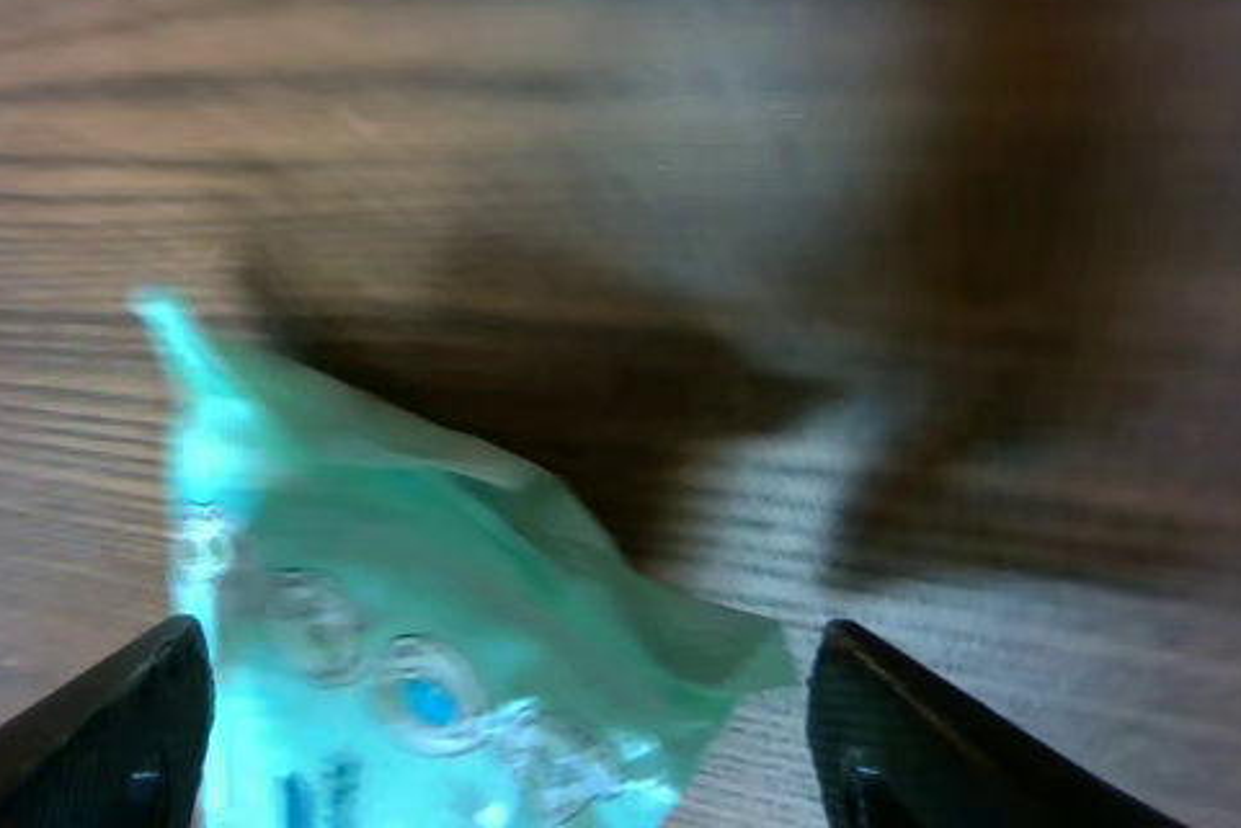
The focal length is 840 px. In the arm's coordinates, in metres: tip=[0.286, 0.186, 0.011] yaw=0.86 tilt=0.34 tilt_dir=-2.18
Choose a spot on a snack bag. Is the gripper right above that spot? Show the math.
Snack bag: pixel (481, 684)
Going straight down, the gripper lands at: (503, 667)
Error right in the picture ≈ -0.001 m
Error up in the picture ≈ 0.002 m
Picture right, in the arm's axes = (cos(yaw), sin(yaw)) = (cos(0.86), sin(0.86)) = (0.652, 0.758)
Picture up, in the arm's axes = (-sin(yaw), cos(yaw)) = (-0.758, 0.652)
Move = error right * picture right + error up * picture up = -0.001 * (0.652, 0.758) + 0.002 * (-0.758, 0.652) = (-0.002, 0.001) m
Goal = tip + move = (0.286, 0.186) + (-0.002, 0.001) = (0.284, 0.187) m
Distance to move = sqrt((-0.002)^2 + 0.001^2) = 0.002 m
Lined up (within 0.02 m)? 0.002 < 0.02, so yes
